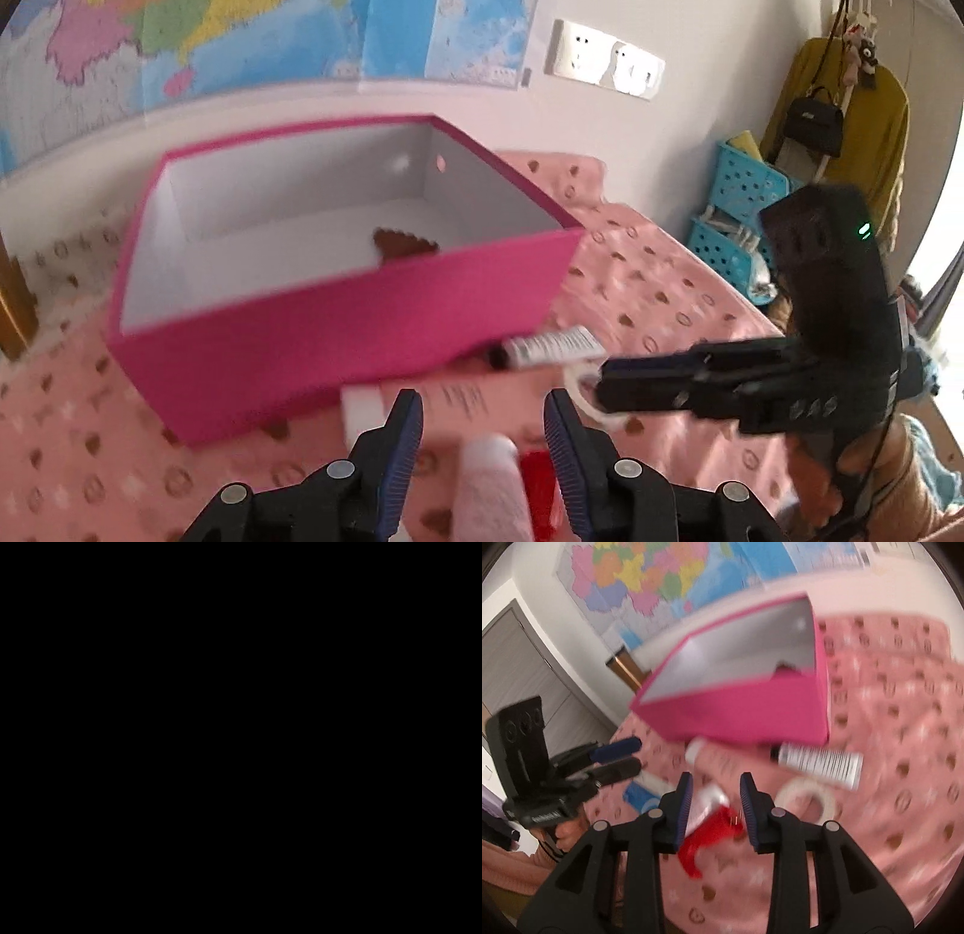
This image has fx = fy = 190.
Query: Does the pink tube located at (716, 764) lie farther from the camera than point (795, 720)?
Result: yes
Query: Next: point (800, 744) or the white barcoded tube located at (819, 765), which is closer to the camera?
Result: the white barcoded tube located at (819, 765)
Query: 10 cm — is the tape roll located at (807, 801) closer than that to the camera?
Result: no
Query: Straight-line distance, point (643, 660) to the white barcoded tube located at (819, 765)? I need it in cm.
Result: 69.2 cm
Query: I need the depth offset of point (643, 660) relative to the open pink box located at (738, 711), please. I need it in cm.
Result: 46.1 cm
Query: At what distance from the camera does point (823, 667) appear? I need it in cm.
Result: 15.9 cm
